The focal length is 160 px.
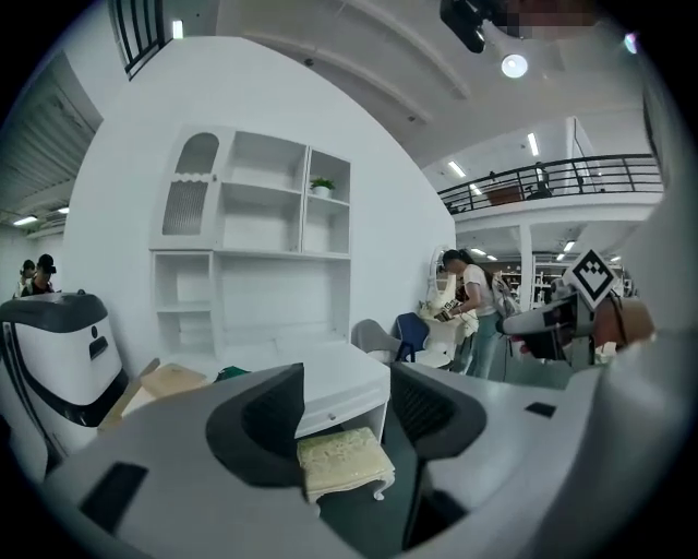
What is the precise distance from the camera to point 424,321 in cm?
160.2

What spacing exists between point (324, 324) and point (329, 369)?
0.49m

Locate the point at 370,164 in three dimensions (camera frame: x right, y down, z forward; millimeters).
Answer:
(201, -1026, 1272)

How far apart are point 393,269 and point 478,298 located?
754 mm

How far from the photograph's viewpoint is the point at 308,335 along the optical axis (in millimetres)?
1064

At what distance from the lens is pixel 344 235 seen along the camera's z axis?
3.192 ft

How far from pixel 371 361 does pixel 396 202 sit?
4.502 feet

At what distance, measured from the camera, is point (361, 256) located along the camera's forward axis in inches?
49.06

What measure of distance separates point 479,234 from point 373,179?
12.421 feet

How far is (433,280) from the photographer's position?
5.610ft

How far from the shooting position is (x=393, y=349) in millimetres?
1316

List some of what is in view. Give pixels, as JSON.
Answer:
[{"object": "stool", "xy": [341, 463]}]

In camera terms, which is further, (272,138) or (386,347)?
(386,347)

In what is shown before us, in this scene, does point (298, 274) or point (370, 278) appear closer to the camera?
point (298, 274)

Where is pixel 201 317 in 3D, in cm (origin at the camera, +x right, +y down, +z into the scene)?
(-81.7, 20.7, 72.9)

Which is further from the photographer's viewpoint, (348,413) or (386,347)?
(386,347)

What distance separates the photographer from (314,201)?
33.73 inches

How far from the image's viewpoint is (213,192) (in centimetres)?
55.1
